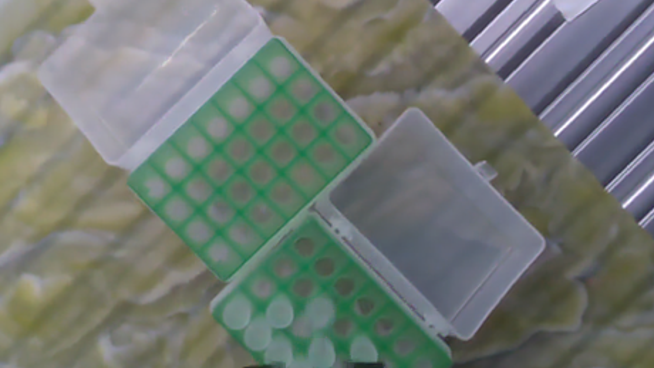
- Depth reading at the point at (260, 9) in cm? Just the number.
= 49.8
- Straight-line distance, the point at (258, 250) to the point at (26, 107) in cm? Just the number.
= 24.9
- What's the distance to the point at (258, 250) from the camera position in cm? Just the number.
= 37.5
